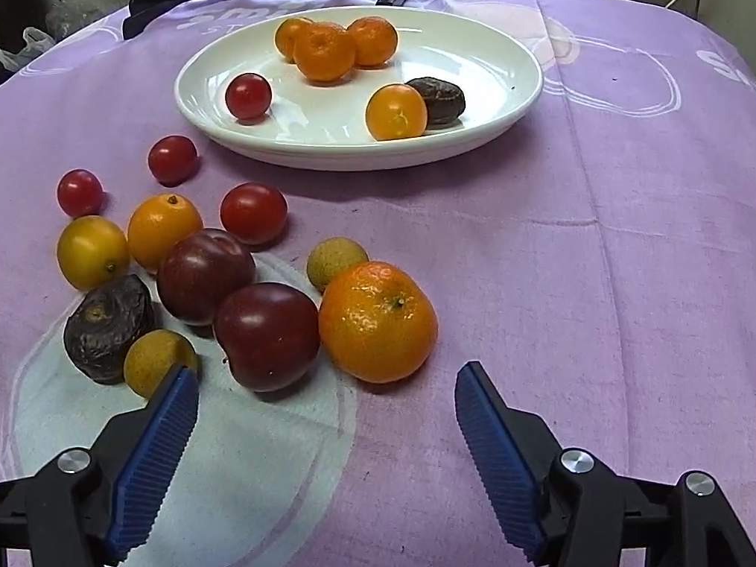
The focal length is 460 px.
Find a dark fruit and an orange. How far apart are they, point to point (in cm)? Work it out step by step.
Dark fruit: at (265, 328), depth: about 15.2 cm
Orange: at (377, 324), depth: about 14.8 cm
Difference across the image: about 3.7 cm
Depth difference = 15.2 - 14.8 = 0.4 cm
Straight-line distance = sqrt(difference across the image^2 + depth difference^2) = sqrt(3.7^2 + 0.4^2) = 3.7 cm
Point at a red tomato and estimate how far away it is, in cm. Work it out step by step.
Location: (252, 213)
Edges: (221, 205), (285, 222)
Span in the image = sqrt((285 - 221)^2 + (222 - 205)^2) = 66 px
Actual span: about 3.1 cm
Depth = focal length * actual span / span in the image = 460 * 3.1 / 66 = 21.6 cm
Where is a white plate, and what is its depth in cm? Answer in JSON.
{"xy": [315, 126], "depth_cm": 28.4}
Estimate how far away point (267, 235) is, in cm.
21.3
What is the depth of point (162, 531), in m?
0.130
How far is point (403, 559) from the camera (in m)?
0.119
